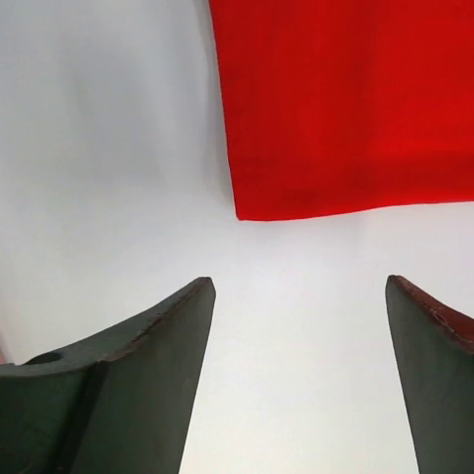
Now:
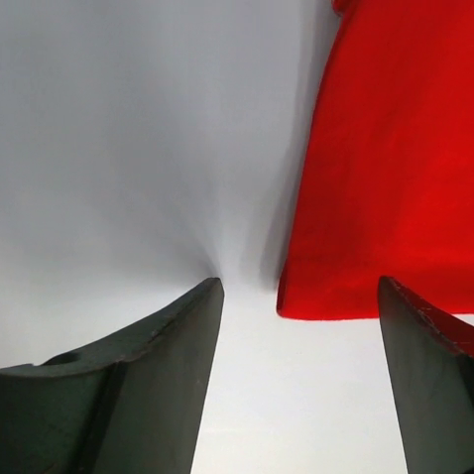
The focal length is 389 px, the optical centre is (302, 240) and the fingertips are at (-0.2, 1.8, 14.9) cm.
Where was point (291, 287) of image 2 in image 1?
[244, 195]
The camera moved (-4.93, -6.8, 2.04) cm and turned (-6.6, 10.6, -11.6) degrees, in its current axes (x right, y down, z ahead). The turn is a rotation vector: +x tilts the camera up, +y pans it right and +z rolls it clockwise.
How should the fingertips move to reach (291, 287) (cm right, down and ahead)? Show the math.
Match in image 1: (244, 195)
Lens distortion: small
Corrected for the turn = (244, 195) rotated by (6.6, -10.6, 11.6) degrees = (182, 127)
Parallax in y = 127 − 287 = -160 px
Pixels from centre = 127 − 240 = -113 px
Depth = (focal length × move down − pixels from centre × move ahead) ÷ parallax = (389 × (-6.8) − (-113) × 2.04) ÷ (-160) = (-2645.2 − (-230.52)) ÷ (-160) = -2414.68 ÷ (-160) = 15.1 cm
Right of the camera = (x − centre x) × depth ÷ focal length = (291 − 302) × 15.1 ÷ 389 = -0.4 cm
Down from the camera = (y − centre y) × depth ÷ focal length = (287 − 240) × 15.1 ÷ 389 = 1.8 cm
From the fingertips = (right, down, depth) − fingertips = (-0.4, 1.8, 15.1) − (-0.2, 1.8, 14.9) = (-0.2, 0.0, 0.2) cm
Would the fingertips close on that exact spot? yes
